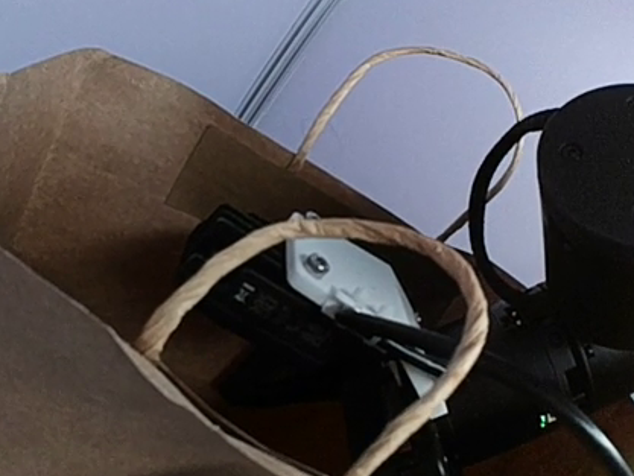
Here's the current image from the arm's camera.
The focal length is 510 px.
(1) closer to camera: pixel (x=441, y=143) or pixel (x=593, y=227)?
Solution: I'd say pixel (x=593, y=227).
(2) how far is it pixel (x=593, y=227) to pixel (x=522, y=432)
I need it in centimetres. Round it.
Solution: 9cm or so.
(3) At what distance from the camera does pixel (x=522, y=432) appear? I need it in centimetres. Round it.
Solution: That's 16cm.
